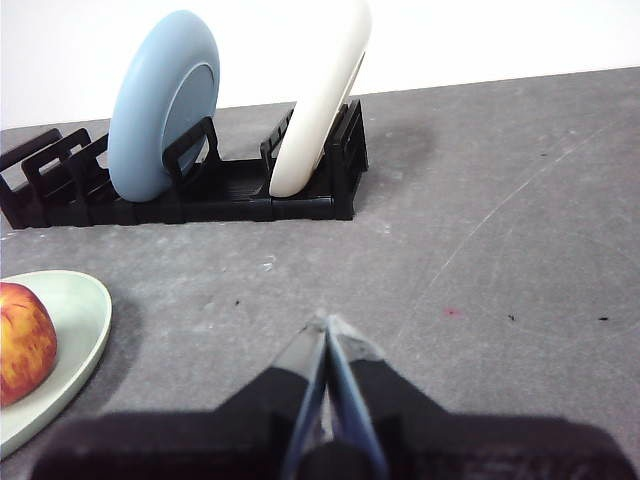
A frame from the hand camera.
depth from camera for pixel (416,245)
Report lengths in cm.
37.5 cm
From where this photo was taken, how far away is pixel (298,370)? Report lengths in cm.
9.4 cm
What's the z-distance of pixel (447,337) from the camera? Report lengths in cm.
28.7 cm
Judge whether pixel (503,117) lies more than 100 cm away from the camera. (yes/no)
no
